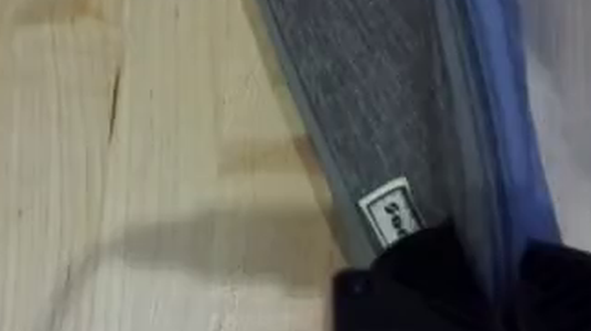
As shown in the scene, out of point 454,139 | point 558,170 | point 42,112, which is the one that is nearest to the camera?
point 454,139

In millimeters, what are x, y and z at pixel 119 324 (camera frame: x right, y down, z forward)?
(-68, 62, 259)

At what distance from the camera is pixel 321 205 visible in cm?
26.4

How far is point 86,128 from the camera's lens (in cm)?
27.8

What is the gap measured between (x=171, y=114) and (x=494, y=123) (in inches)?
5.80

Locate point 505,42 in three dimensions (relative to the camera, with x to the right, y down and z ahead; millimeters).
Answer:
(55, -32, 173)

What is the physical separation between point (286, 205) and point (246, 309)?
0.044 metres

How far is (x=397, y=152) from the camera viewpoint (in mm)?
198

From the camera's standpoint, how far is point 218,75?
278mm

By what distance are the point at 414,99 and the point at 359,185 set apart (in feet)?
0.108

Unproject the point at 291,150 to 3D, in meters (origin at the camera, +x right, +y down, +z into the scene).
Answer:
(-0.001, -0.006, 0.269)

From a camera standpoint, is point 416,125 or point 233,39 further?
point 233,39

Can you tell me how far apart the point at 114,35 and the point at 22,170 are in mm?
67

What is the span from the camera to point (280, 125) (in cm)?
27.2

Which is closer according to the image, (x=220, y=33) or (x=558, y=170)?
(x=558, y=170)

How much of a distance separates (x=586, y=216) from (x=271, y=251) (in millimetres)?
124

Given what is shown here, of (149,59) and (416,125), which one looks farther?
(149,59)

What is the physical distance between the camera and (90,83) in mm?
282

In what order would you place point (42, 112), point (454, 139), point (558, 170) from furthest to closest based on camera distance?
point (42, 112), point (558, 170), point (454, 139)

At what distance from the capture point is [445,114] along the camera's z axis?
18.1 cm

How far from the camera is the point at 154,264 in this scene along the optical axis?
26.4cm

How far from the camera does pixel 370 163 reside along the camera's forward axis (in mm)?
204

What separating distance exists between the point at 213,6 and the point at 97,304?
13.1 cm
